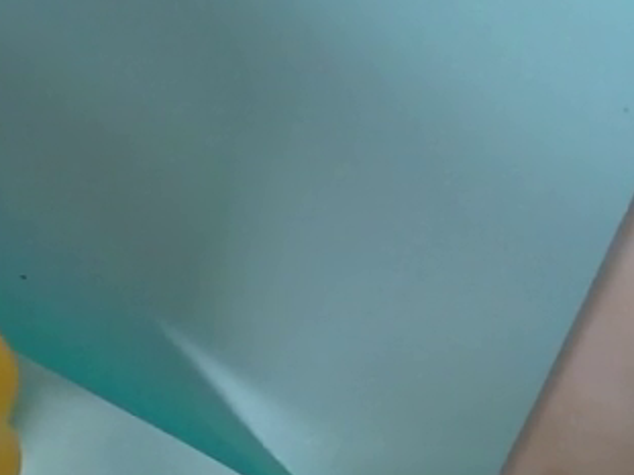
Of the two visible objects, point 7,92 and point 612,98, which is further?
point 7,92

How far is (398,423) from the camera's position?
3.53 inches

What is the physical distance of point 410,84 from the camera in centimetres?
9.2

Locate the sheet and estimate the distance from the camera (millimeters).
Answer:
(329, 96), 95 millimeters

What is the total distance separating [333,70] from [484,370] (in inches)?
1.51

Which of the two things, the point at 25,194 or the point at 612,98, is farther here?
the point at 25,194

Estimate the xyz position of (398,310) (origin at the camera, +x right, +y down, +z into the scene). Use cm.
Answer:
(0.9, 0.8, 9.1)

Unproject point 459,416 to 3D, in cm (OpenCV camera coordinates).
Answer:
(1.6, 2.0, 8.8)

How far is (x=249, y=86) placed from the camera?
98 millimetres

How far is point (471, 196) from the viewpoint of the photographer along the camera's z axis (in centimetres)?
8.9

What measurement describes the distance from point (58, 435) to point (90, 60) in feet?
0.159

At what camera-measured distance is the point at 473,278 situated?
8.8 cm

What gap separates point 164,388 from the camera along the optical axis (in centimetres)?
9.9

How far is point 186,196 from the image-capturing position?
0.327 feet

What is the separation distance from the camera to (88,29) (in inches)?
4.16

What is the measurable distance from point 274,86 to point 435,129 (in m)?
0.020
